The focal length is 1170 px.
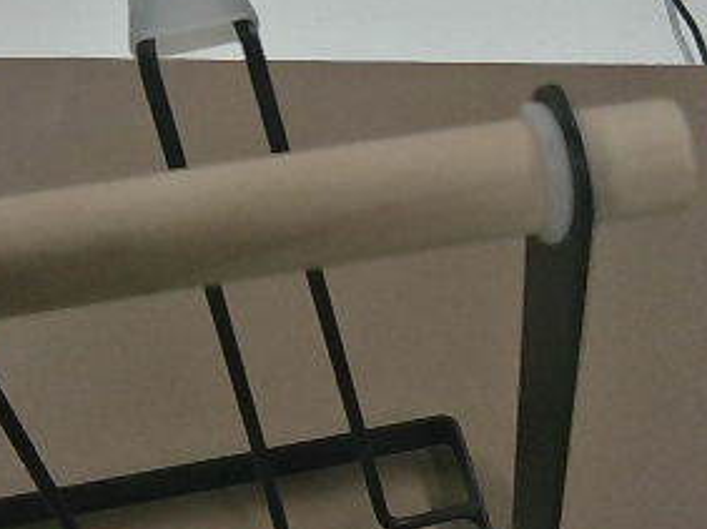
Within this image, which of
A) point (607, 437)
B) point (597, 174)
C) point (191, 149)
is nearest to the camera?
point (597, 174)

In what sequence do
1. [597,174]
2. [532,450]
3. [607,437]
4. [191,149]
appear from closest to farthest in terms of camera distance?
[597,174], [532,450], [607,437], [191,149]

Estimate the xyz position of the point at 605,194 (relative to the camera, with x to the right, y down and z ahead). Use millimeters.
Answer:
(29, -8, 135)

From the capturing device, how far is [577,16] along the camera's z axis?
577 millimetres

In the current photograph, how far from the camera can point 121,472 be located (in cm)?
31.2

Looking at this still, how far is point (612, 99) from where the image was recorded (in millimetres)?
390

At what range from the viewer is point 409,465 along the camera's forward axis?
0.309 m

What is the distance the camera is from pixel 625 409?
31.6cm

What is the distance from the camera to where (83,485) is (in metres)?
0.300

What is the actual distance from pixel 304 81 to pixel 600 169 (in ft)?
0.912

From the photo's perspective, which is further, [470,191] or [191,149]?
[191,149]

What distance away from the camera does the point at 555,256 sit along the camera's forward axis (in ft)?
0.480

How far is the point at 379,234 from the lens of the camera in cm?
13.7

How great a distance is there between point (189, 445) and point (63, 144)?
128 mm

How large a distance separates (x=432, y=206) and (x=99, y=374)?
0.215 metres

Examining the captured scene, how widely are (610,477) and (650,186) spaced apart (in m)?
0.181

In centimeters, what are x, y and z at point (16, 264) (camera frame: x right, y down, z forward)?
(-3.8, 0.0, 13.3)

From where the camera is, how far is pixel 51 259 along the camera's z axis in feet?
0.439

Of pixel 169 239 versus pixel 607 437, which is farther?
pixel 607 437

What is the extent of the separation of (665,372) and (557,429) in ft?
0.530

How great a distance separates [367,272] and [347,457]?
65 millimetres

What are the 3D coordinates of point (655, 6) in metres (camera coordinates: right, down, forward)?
(0.151, -0.129, 0.577)
